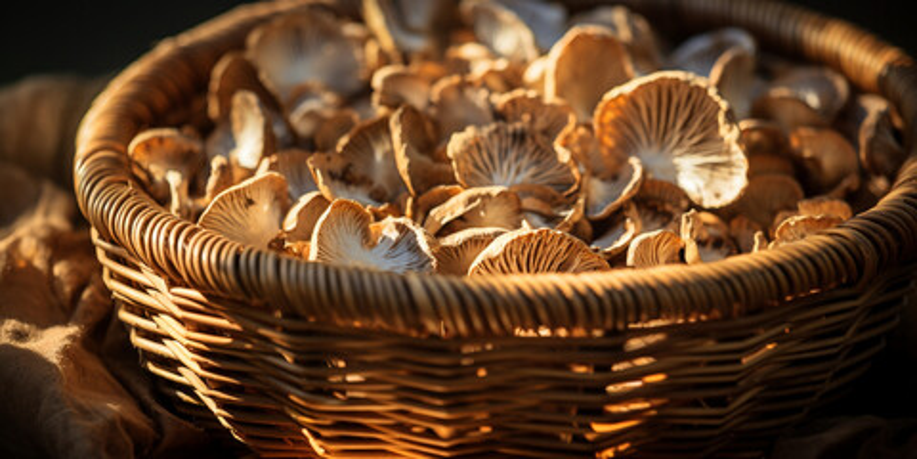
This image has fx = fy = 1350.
Measured from the camera, the mushroom cap at pixel (677, 134) is 48.7 centimetres away.
Measured from the camera, pixel (325, 81) is 56.0 centimetres away.
Measured from the camera, pixel (234, 67) is 53.0 centimetres away.
Measured from the camera, pixel (285, 81) is 55.7 centimetres away.
Measured from the camera, pixel (751, 303) is 40.2 centimetres away.
The Euclidean distance from pixel (285, 81) to the mushroom cap at pixel (677, 134) measures 16.8 centimetres.
